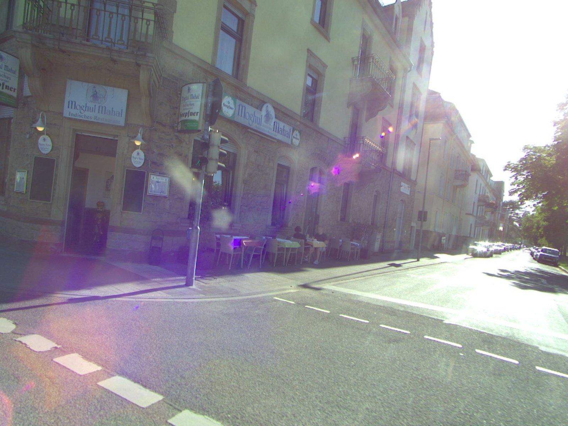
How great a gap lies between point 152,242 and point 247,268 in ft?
9.07

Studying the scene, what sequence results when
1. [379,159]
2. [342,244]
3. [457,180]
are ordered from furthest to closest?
[457,180] → [379,159] → [342,244]

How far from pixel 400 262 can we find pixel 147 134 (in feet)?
47.3

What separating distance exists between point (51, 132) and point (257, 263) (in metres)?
6.37

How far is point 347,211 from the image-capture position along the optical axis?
58.9 ft

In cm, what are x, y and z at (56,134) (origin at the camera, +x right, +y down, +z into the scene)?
(-509, -171, 762)

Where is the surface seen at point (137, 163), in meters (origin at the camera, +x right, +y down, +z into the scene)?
(-3.41, -1.10, 7.97)

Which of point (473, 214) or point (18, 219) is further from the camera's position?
point (473, 214)

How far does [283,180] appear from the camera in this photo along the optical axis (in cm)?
1324

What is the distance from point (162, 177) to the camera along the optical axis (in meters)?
8.32

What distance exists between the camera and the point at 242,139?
421 inches

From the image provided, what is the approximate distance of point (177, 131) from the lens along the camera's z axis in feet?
27.9

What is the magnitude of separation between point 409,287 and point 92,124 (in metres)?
9.40

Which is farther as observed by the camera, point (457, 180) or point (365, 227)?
point (457, 180)

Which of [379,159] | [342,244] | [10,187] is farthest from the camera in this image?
[379,159]

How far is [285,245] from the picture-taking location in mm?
10810

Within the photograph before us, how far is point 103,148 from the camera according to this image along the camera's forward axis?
8095mm

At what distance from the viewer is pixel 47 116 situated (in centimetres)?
758

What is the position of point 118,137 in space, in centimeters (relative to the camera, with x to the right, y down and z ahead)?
(-386, -170, 798)

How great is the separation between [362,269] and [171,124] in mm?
8494

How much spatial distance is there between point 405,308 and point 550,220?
65408mm

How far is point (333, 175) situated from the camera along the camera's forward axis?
1587 centimetres

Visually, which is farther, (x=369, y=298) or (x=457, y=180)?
(x=457, y=180)
